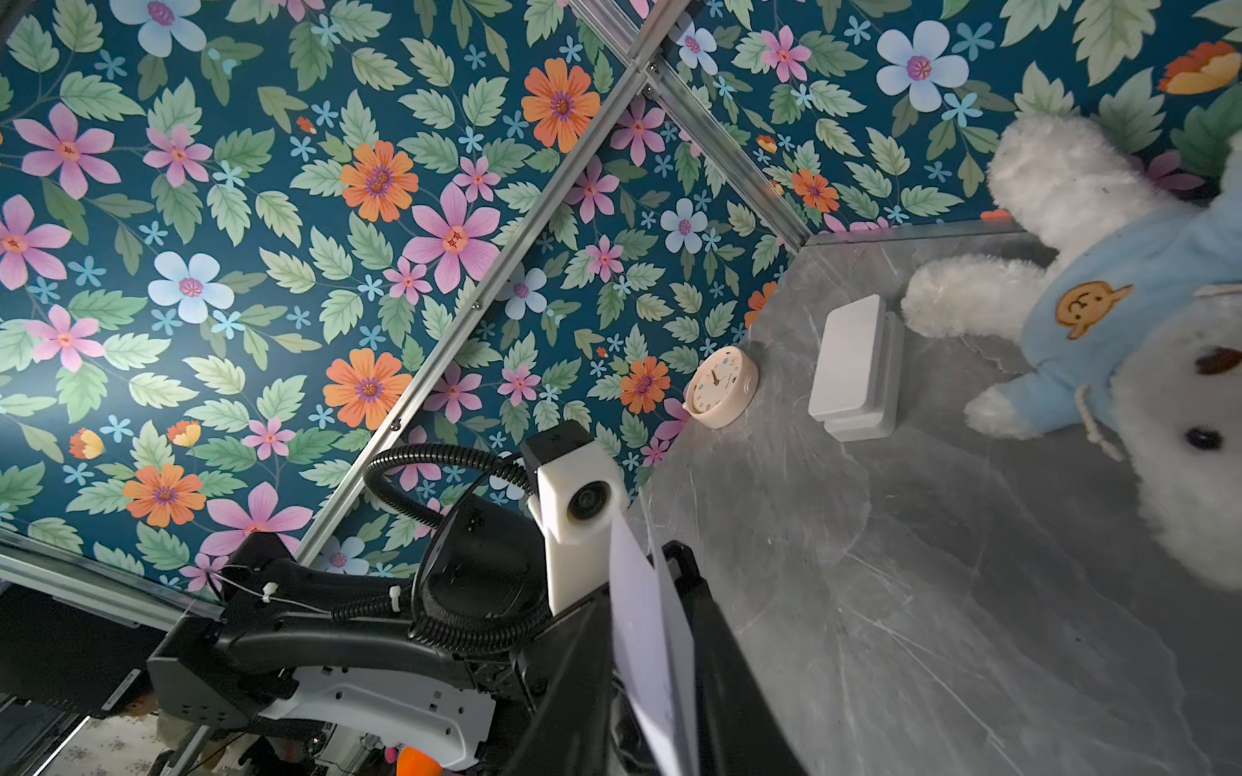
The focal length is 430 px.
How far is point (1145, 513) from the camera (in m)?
0.26
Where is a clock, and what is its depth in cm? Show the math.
Pixel: (726, 378)
Endpoints: (698, 421), (745, 355)
Span in pixels = √((745 − 698)² + (421 − 355)²) = 81 px
Actual span ≈ 11.7 cm
Distance = focal length × actual span / span in pixels = 430 × 11.7 / 81 = 62.1 cm
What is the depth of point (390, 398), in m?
0.68
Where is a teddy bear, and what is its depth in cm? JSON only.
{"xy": [1123, 321], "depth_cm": 25.9}
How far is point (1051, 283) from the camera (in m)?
0.30
